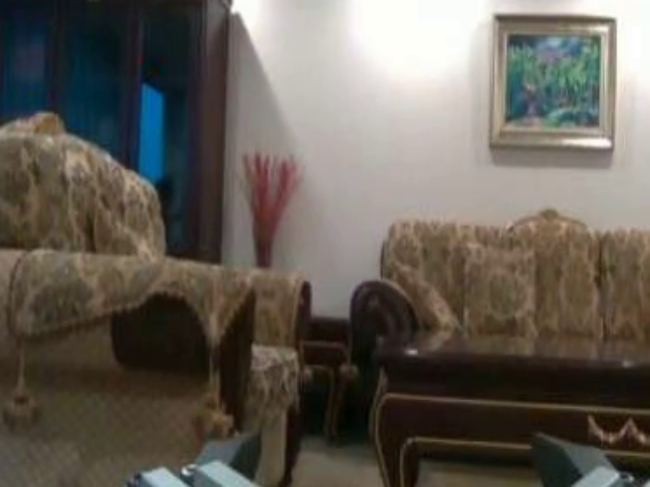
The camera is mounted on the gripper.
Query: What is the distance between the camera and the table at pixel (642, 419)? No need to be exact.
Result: Roughly 147cm.
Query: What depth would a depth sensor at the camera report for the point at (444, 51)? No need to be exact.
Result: Roughly 361cm.
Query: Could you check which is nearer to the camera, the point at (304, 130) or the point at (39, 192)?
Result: The point at (39, 192).
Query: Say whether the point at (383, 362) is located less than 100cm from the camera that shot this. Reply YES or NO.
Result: NO.
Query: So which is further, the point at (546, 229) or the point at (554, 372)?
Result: The point at (546, 229).
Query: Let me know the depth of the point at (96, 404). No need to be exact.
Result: Roughly 157cm.
